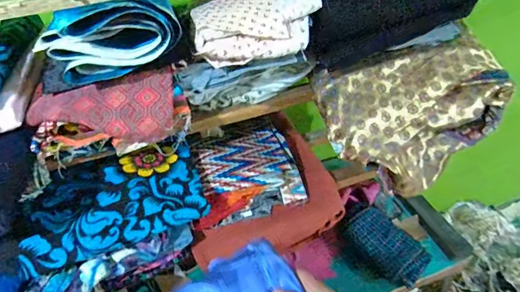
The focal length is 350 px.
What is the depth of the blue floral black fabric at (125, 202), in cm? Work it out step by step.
Opposite edges: (19, 242), (200, 177)
True span ≈ 30.4 cm
Span in the image = √((200 − 19)² + (242 − 177)²) = 192 px
Distance = focal length × true span ÷ span in the image = 350 × 30.4 ÷ 192 = 55.4 cm
